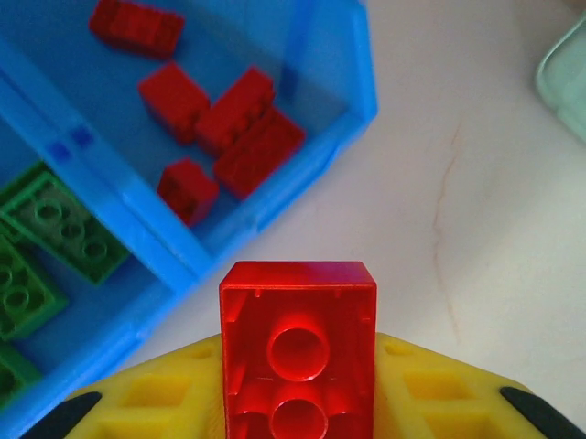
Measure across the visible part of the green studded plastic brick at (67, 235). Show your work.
Physical span ≈ 7.0 cm
Endpoints: (20, 188), (108, 276)
Span in pixels = √((108 − 20)² + (276 − 188)²) = 124 px
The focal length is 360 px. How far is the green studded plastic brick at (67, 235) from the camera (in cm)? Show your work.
Distance from the camera = focal length × physical span ÷ span in pixels = 360 × 7.0 ÷ 124 = 20.3 cm
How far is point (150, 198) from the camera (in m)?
0.151
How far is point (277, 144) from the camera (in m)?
0.255
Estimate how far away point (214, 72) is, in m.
0.285
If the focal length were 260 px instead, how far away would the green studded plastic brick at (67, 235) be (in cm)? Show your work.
Distance from the camera = focal length × physical span ÷ span in pixels = 260 × 7.0 ÷ 124 = 14.7 cm
